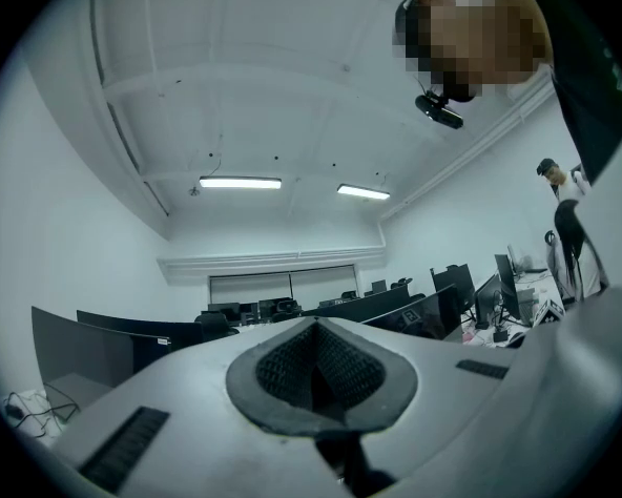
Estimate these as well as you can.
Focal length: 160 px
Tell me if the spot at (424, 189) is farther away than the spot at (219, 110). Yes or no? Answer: Yes.
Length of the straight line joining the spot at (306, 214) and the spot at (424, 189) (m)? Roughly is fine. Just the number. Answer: 2.8
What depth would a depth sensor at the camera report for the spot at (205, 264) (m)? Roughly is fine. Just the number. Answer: 2.8
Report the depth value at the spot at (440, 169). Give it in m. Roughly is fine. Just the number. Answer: 2.5
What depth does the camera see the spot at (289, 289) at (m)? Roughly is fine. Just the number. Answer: 3.7
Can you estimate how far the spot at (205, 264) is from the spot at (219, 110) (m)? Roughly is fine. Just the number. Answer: 2.6
